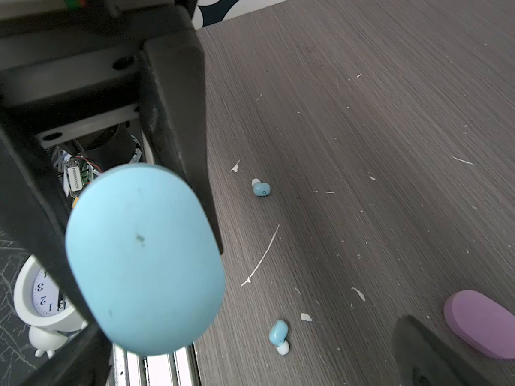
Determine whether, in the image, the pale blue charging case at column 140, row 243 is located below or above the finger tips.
Above.
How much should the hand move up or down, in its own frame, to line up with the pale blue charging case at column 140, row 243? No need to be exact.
Up by 3 cm.
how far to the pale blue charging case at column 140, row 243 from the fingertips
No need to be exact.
About 5 cm.
